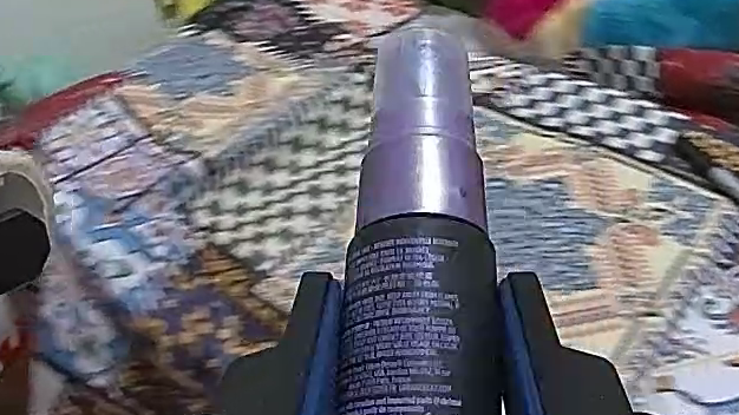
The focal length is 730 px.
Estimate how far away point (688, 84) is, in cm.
63.3
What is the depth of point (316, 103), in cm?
62.6
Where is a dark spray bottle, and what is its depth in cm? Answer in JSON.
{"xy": [419, 351], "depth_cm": 10.1}
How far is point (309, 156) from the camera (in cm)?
59.8
